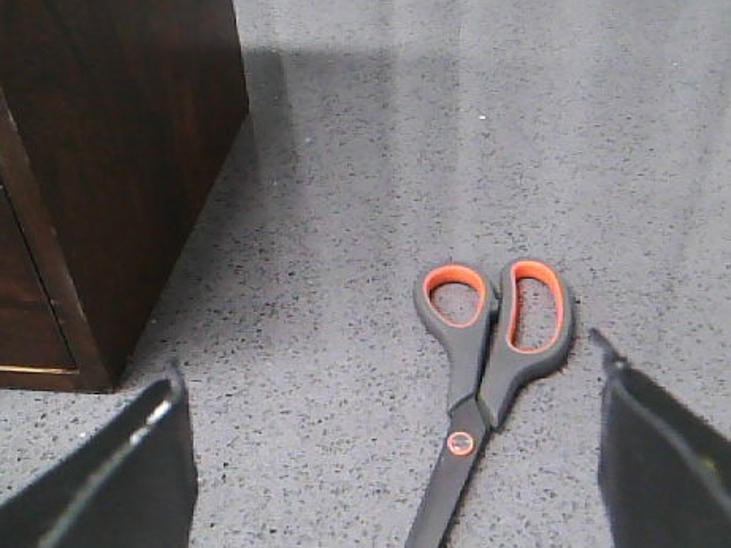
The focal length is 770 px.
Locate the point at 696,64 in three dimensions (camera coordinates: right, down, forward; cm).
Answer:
(24.5, -15.5, 55.9)

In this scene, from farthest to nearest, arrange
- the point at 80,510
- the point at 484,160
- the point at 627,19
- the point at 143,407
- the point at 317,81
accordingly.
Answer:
the point at 627,19, the point at 317,81, the point at 484,160, the point at 143,407, the point at 80,510

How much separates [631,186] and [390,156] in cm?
14.8

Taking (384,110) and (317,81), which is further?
(317,81)

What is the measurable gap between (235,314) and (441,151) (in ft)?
0.590

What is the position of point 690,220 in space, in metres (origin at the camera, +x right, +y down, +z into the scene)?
(0.182, -0.030, 0.428)

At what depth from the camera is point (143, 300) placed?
0.379 metres

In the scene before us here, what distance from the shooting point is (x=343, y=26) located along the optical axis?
0.630 m

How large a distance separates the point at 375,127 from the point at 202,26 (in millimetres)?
134

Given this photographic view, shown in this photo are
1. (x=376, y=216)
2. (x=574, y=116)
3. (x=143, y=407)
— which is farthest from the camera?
(x=574, y=116)

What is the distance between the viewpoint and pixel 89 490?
8.5cm

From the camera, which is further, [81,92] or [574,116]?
[574,116]

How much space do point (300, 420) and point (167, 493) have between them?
0.807 feet

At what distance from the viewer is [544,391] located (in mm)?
347

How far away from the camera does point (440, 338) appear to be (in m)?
0.364

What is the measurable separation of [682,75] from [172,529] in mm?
544

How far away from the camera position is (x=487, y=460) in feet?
1.057

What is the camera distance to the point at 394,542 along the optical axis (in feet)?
0.979

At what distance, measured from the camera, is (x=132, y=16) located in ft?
1.120

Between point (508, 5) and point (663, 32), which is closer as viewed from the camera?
point (663, 32)

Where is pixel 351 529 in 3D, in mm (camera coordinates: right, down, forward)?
(-5, 96, 303)

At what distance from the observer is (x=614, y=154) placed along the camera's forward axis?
0.478m

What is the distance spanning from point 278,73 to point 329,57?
0.044 meters
